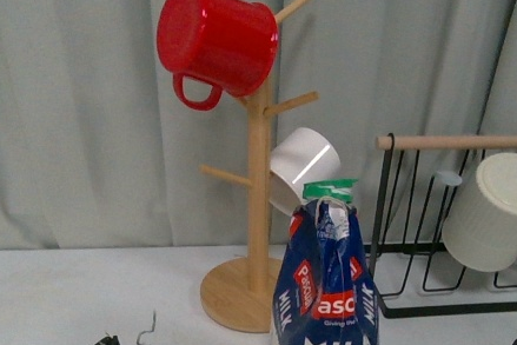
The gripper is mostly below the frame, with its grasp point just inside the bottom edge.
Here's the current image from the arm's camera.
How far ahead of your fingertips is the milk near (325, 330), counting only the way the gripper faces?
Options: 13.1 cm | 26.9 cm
13.1 cm

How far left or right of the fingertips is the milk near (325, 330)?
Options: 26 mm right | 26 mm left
26 mm right

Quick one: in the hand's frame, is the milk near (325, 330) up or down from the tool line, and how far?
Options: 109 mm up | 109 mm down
109 mm down

